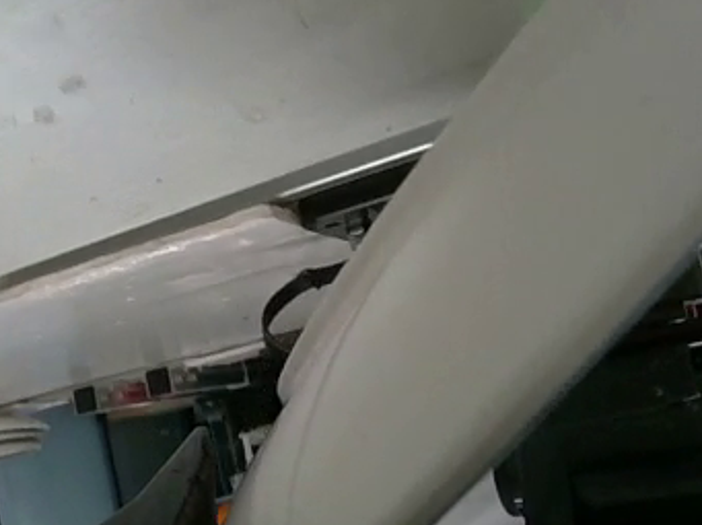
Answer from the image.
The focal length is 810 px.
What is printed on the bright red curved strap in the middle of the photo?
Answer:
The curved strap is black, with no visible print.
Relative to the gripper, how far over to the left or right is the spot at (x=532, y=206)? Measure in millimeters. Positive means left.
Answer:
-28
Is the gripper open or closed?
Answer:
I can't tell for sure, because the gripper's jaws aren't clearly visible in this view.
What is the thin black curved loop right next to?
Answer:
The edge of the big pale smooth object.
